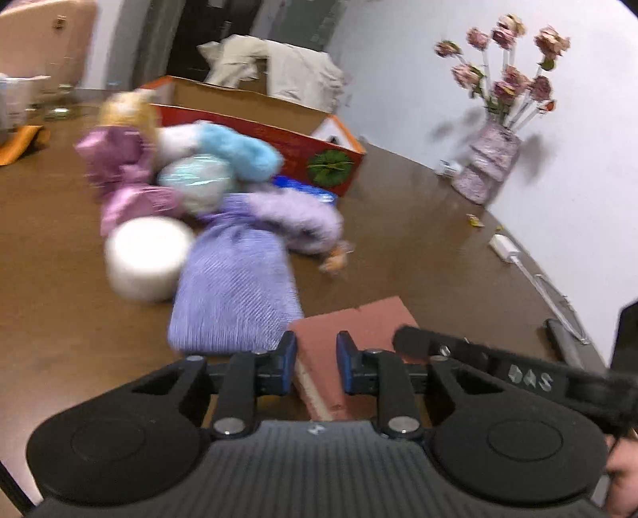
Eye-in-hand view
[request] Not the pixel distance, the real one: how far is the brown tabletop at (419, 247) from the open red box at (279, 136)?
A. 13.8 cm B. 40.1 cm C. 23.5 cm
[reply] C. 23.5 cm
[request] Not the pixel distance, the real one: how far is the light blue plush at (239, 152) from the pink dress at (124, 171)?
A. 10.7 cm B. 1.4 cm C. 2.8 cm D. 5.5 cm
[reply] A. 10.7 cm
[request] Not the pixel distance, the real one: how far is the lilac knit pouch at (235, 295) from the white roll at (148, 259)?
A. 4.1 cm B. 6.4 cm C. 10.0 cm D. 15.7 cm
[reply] B. 6.4 cm
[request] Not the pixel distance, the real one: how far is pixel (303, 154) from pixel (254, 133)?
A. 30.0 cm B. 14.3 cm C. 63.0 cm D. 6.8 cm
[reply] D. 6.8 cm
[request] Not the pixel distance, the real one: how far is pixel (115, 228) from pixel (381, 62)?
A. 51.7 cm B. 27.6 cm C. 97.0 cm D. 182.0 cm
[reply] D. 182.0 cm
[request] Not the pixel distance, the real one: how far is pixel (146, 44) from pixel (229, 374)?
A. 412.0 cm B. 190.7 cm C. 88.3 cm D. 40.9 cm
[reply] A. 412.0 cm
